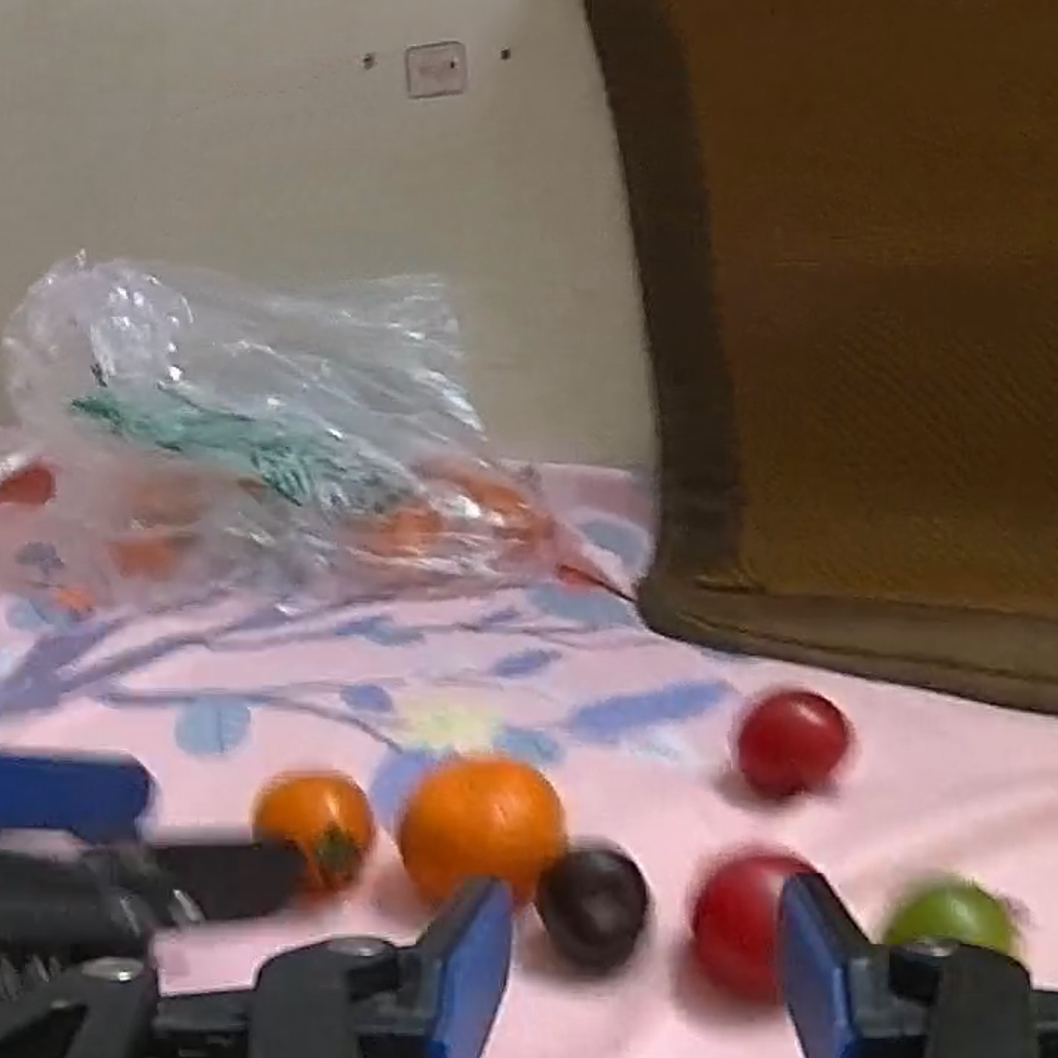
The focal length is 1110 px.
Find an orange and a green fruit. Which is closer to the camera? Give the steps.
Orange: at (480, 814), depth ≈ 24.1 cm
Green fruit: at (940, 907), depth ≈ 20.3 cm
Depths: 20.3 < 24.1
Closer: green fruit
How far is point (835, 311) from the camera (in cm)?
39.7
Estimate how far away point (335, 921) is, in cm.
24.7
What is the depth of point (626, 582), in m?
0.447
